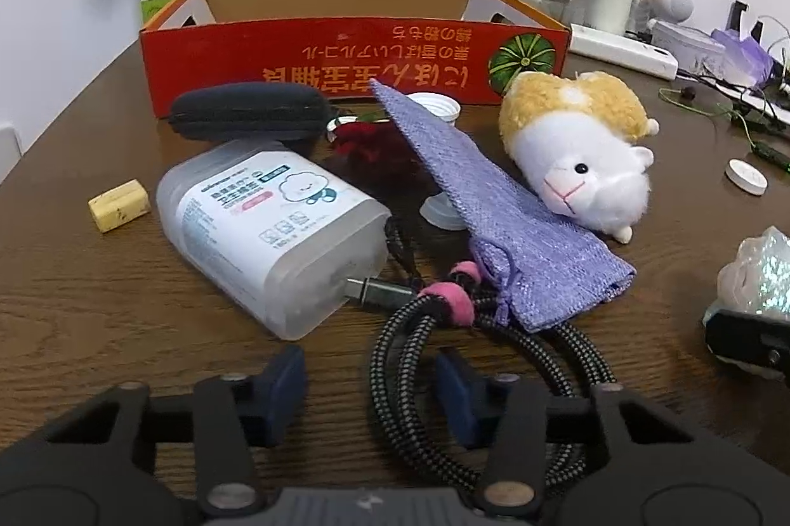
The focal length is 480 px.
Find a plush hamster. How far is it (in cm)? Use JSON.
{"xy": [568, 132], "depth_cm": 23.1}
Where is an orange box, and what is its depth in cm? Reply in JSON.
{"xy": [459, 38], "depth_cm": 32.3}
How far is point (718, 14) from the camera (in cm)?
67.2
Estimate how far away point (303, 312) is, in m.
0.176
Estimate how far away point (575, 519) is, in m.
0.051
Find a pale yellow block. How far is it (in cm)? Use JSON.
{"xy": [127, 201], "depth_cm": 23.1}
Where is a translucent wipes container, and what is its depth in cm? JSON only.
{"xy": [279, 232], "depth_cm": 16.7}
